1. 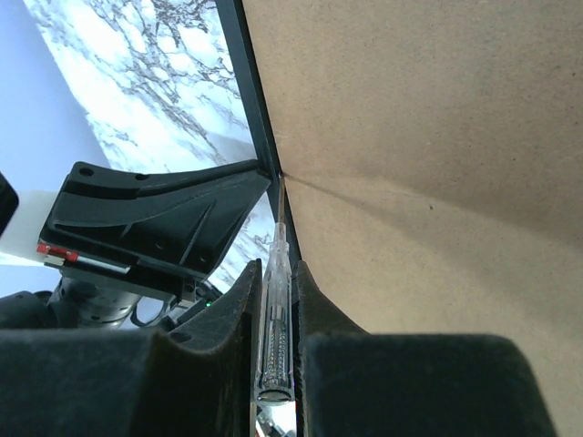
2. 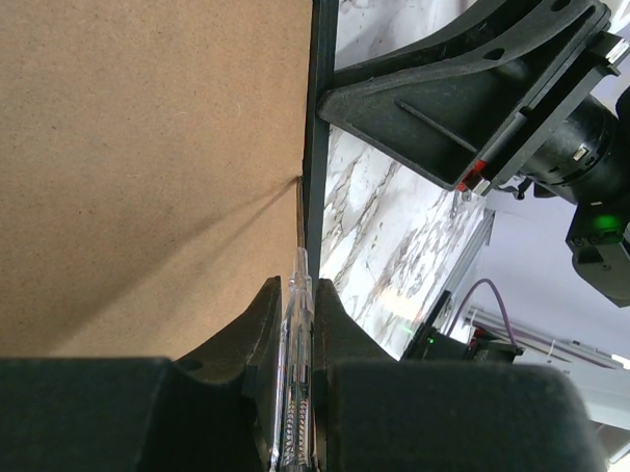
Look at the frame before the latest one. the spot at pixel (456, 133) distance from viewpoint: 12.5 cm
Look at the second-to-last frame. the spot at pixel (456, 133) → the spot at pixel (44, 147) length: 63.7 cm
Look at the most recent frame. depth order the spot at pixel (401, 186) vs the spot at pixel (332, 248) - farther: the spot at pixel (401, 186)
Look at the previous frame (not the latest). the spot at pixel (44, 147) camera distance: 56.2 cm
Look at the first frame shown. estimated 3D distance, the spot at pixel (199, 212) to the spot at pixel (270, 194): 4.6 cm
